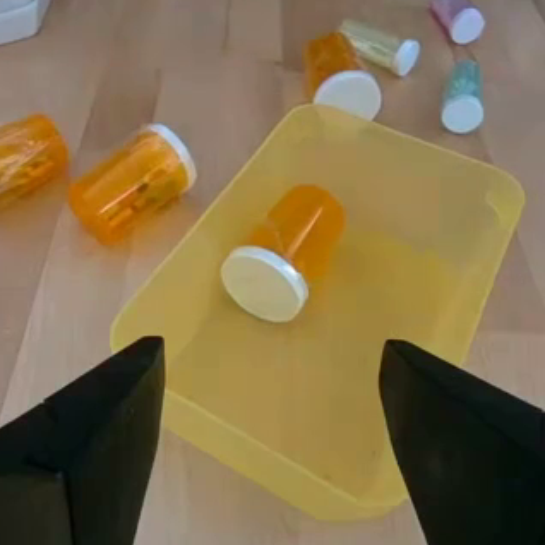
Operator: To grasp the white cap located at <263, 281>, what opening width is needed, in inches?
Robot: The real-world width of the white cap located at <263, 281> is close to 1.8 in.
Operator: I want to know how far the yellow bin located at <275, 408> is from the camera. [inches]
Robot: The distance between the camera and the yellow bin located at <275, 408> comes out to 10.6 in.
